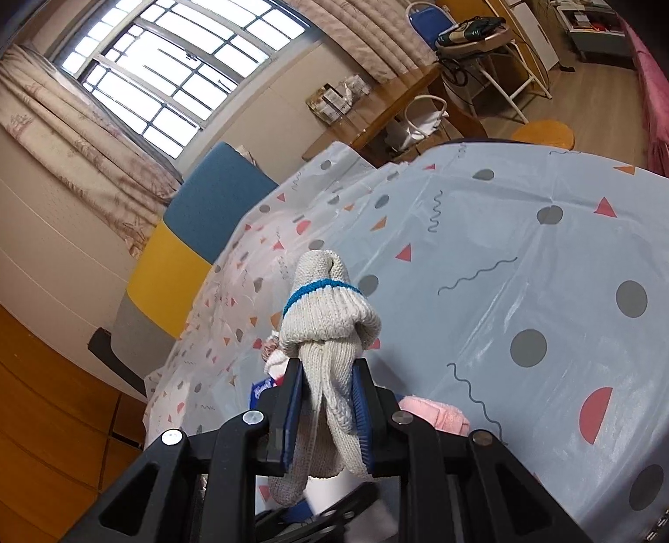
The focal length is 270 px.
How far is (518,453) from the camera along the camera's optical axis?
0.380 feet

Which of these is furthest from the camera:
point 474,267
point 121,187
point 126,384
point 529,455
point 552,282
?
point 126,384

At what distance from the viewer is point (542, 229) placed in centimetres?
19.7

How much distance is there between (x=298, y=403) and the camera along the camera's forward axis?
0.263 feet

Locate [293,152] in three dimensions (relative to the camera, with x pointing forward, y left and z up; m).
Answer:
(1.158, 0.187, 0.562)

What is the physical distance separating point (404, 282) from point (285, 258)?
266 millimetres

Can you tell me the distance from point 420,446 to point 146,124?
163.3 centimetres

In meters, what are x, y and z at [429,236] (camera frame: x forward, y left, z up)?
(0.309, -0.115, 0.044)

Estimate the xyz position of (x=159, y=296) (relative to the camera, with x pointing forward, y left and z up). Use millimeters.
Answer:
(916, 708, -86)

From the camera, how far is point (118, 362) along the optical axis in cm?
100.7

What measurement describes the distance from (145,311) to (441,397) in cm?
115.1

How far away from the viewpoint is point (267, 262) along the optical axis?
0.51 meters

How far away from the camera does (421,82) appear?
674 mm

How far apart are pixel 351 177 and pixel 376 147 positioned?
0.967 feet

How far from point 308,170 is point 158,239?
66.3 centimetres

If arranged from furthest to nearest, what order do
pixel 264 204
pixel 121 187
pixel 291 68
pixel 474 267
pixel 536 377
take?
pixel 291 68
pixel 121 187
pixel 264 204
pixel 474 267
pixel 536 377

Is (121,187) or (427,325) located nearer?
(427,325)

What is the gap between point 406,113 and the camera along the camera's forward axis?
0.75 meters

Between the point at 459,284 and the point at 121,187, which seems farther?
the point at 121,187

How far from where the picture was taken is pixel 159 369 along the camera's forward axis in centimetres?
97.2

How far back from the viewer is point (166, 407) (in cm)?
60.0

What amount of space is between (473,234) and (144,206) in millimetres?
1198

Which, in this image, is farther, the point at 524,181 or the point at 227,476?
the point at 524,181
